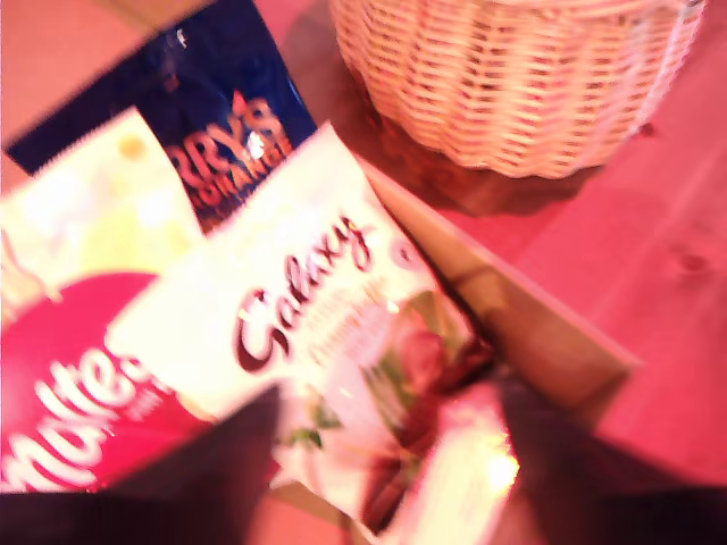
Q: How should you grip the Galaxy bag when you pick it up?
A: Gently, without crushing the contents.
Q: Tell me the distance between the camera and the spot at pixel column 373, row 401. Give it in cm. Return JSON.
A: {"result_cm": 18.3}
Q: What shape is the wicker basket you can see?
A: The wicker basket is round, with curved sides.
Q: Let me check the distance from the blue bag at column 222, row 126 to the red bag at column 80, row 387. Give it in cm. Return JSON.
A: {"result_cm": 10.7}
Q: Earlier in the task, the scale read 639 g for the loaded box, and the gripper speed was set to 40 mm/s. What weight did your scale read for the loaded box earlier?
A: The scale read 639 g for the loaded box.
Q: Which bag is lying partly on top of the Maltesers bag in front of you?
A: The Galaxy bag is lying partly on top of the Maltesers bag.
